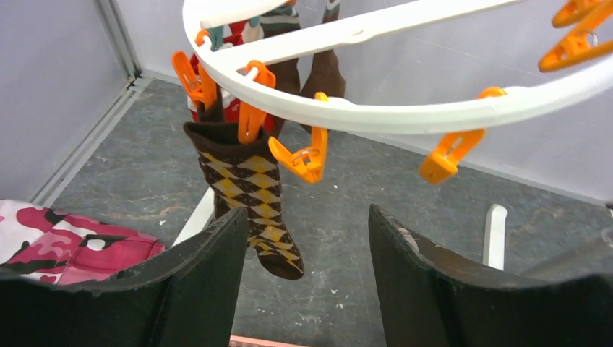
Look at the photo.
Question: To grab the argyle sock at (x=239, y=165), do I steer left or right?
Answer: left

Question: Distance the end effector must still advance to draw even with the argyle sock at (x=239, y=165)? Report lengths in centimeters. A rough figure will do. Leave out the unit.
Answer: 9

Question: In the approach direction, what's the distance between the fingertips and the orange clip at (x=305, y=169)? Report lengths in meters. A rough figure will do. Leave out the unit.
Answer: 0.05

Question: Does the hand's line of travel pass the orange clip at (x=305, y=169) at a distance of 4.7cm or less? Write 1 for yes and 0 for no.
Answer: 1

